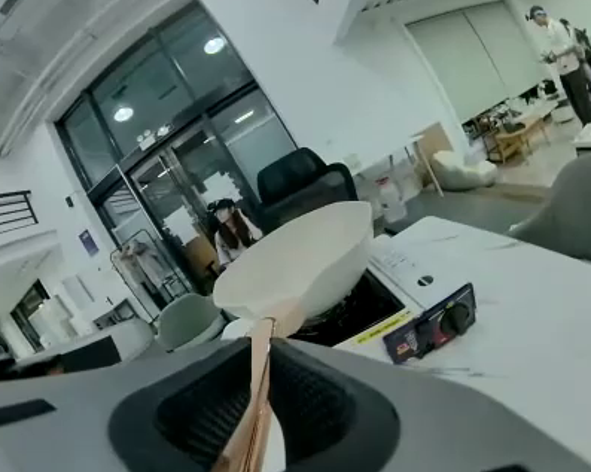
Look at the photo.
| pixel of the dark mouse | dark mouse not found |
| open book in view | NO |
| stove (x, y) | (352,314) |
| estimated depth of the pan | 0.46 metres |
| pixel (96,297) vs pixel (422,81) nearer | pixel (422,81) |
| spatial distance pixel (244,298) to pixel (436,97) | 3.63 metres |
